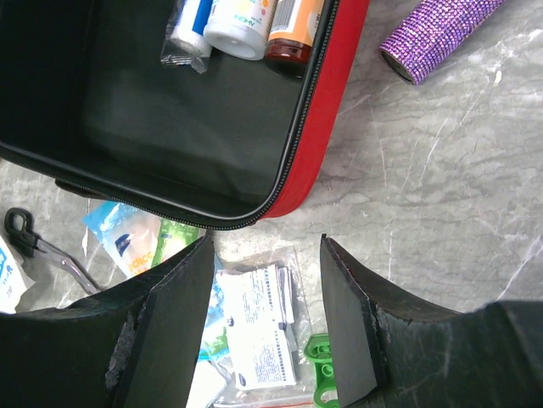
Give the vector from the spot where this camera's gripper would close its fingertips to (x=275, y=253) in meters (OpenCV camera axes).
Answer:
(0.003, 0.023, 0.120)

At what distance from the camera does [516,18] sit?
215 millimetres

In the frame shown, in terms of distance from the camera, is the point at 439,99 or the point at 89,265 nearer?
the point at 439,99

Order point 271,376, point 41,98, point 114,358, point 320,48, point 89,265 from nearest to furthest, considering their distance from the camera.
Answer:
point 114,358 → point 320,48 → point 271,376 → point 41,98 → point 89,265

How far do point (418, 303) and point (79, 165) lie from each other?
24.0cm

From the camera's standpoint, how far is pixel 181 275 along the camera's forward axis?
99mm

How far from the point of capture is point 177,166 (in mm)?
289

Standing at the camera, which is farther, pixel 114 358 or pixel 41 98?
pixel 41 98

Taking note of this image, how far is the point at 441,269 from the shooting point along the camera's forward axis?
233 millimetres

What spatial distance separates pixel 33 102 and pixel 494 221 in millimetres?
368

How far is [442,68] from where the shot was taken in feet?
0.750

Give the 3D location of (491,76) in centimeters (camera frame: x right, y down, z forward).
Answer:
(14.3, -8.4, 22.0)

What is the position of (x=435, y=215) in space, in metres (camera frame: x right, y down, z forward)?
(0.111, 0.009, 0.233)

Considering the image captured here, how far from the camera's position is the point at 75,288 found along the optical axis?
1.098 ft

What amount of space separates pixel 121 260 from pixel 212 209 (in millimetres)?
148

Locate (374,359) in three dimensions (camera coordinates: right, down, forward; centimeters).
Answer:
(1.8, 3.0, 6.3)

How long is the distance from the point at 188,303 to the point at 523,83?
9.59 inches

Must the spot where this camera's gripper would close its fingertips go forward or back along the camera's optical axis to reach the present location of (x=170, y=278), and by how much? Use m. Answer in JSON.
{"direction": "back", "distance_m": 0.055}

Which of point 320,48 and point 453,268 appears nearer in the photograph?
point 320,48

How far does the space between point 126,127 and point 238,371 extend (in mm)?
233

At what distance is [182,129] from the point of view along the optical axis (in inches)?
11.24

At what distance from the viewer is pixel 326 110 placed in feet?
0.679

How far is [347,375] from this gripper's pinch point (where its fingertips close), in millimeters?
71

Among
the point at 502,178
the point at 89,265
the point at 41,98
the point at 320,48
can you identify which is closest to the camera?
the point at 320,48

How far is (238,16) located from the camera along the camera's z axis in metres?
0.217

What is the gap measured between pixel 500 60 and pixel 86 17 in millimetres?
340

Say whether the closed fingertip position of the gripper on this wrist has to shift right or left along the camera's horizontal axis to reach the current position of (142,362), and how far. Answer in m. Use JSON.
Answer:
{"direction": "left", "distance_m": 0.024}
